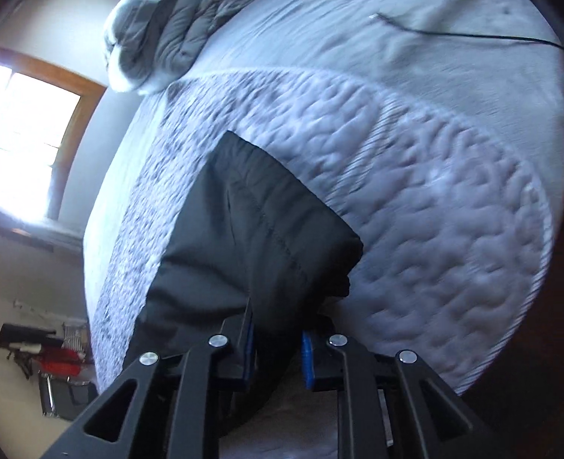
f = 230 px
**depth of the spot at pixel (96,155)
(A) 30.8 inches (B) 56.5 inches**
B

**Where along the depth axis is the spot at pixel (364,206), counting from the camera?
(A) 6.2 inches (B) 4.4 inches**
A

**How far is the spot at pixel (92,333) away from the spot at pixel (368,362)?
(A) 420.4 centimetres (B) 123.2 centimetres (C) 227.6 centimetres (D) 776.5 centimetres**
B

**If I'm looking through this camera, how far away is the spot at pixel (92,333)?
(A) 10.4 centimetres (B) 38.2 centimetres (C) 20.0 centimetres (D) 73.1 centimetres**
D

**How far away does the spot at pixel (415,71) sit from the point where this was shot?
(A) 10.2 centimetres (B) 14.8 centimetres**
B

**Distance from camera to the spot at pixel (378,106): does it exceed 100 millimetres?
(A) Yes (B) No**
A

